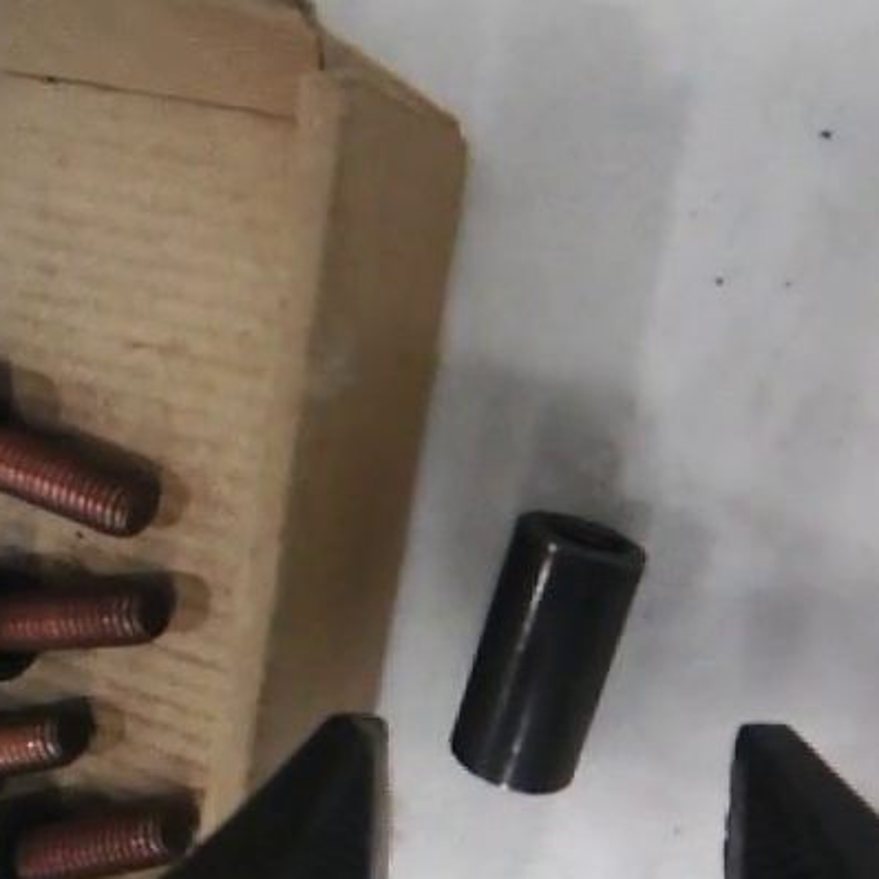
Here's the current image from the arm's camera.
Question: After exchanging the two side halves of this picture, would the right half contain the part of the cardboard box @ [122, 286]?
Answer: Yes.

Question: If the hand sits mid-frame, which side of it, right or left, has less room to spare because of the cardboard box @ [122, 286]?
Answer: Left.

